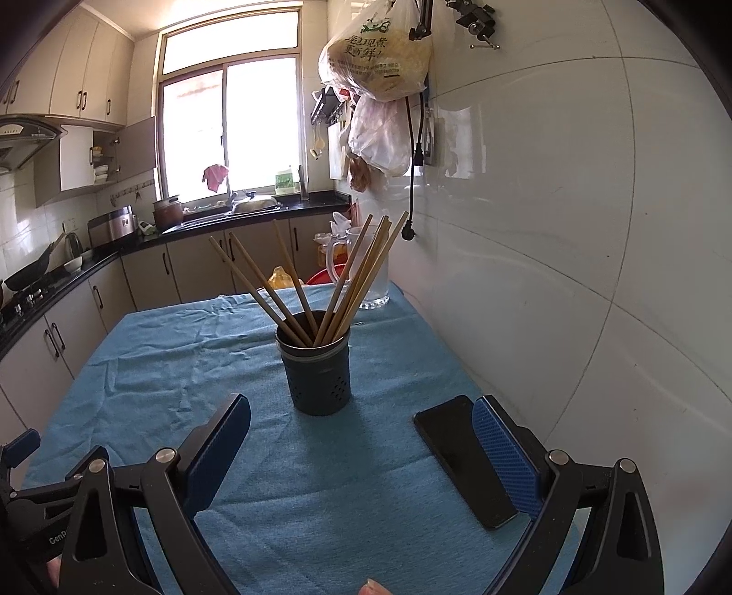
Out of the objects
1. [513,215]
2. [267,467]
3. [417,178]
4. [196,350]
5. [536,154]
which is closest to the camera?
[267,467]

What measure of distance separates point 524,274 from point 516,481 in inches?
15.24

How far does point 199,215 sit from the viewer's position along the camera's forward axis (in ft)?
5.665

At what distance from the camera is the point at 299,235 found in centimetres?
146.5

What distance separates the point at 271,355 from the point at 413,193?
560 mm

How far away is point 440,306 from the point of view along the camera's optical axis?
66.9 centimetres

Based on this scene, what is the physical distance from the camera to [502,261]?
42.3 centimetres

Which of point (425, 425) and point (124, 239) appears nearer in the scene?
point (425, 425)

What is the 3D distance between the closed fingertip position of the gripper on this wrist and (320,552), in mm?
167

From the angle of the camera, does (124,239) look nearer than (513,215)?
No

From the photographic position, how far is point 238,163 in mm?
1696

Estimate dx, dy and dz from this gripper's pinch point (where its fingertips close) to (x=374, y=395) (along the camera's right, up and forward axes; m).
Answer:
(0.016, -0.062, 0.215)

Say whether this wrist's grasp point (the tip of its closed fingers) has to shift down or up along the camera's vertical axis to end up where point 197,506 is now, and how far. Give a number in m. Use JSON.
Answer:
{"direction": "down", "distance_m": 0.018}

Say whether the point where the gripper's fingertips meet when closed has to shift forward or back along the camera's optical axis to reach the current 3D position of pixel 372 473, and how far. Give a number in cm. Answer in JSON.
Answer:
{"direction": "forward", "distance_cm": 11.7}

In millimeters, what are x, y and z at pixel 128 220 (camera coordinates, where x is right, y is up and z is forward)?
(-1432, 595, 1221)

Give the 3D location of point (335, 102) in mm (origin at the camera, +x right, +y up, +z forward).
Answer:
(-134, 1156, 1190)

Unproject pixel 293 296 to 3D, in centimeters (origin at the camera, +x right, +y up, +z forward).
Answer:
(-14.6, 4.4, 60.5)

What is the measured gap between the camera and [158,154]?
144.3 centimetres

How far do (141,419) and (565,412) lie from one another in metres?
0.597

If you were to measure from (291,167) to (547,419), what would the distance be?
6.789ft

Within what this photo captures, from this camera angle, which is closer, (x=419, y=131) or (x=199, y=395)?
(x=199, y=395)

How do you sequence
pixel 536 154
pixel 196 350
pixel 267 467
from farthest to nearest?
pixel 196 350, pixel 536 154, pixel 267 467

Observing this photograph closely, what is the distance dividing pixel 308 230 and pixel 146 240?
3.287 ft

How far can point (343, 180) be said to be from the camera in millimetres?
1528

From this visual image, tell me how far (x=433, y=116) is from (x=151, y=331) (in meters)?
0.783

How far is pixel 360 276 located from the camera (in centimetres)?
28.9

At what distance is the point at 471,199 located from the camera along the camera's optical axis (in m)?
0.469
